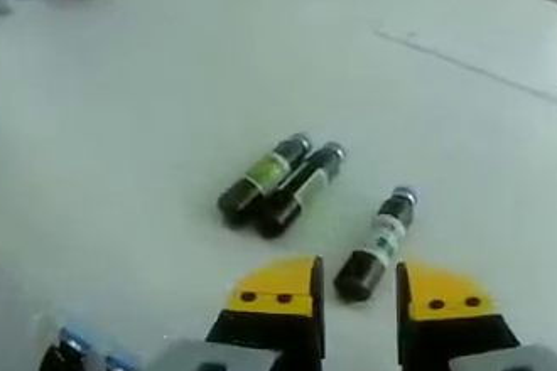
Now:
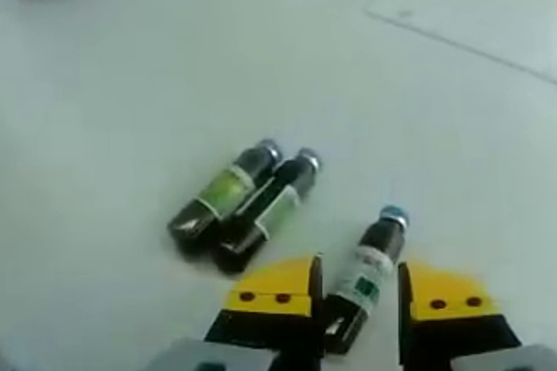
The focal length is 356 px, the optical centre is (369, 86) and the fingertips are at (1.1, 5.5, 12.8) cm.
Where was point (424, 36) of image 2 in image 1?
[431, 55]
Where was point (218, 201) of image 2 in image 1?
[262, 180]
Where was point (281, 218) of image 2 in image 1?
[312, 196]
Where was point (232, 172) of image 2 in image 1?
[272, 158]
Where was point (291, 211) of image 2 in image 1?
[321, 191]
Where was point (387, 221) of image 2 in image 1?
[401, 198]
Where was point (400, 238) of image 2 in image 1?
[412, 212]
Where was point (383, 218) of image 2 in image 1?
[398, 195]
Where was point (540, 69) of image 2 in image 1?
[540, 88]
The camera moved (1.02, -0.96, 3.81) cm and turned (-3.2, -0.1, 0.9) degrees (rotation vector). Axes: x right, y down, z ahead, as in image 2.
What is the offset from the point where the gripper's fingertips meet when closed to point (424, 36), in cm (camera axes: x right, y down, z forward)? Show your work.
Match in image 1: (431, 55)
Lens distortion: small
Corrected for the turn = (431, 55) rotated by (3.2, 0.1, -0.9) degrees = (431, 34)
Parallax in x = 431 - 424 = 7 px, too small to triangulate
Depth ≈ 34.1 cm
Right of the camera ≈ 5.4 cm
Down from the camera ≈ -4.9 cm
Offset = (right, down, depth) - fingertips = (5.4, -4.9, 34.1) - (1.1, 5.5, 12.8) = (4.3, -10.4, 21.3) cm
Between the fingers? no
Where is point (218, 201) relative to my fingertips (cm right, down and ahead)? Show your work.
Match in image 1: (262, 180)
Lens distortion: too large to triangulate
Depth ≈ 13.5 cm
Right of the camera ≈ -6.4 cm
Down from the camera ≈ 4.9 cm
Offset = (right, down, depth) - fingertips = (-6.4, 4.9, 13.5) - (1.1, 5.5, 12.8) = (-7.5, -0.6, 0.7) cm
Between the fingers? no
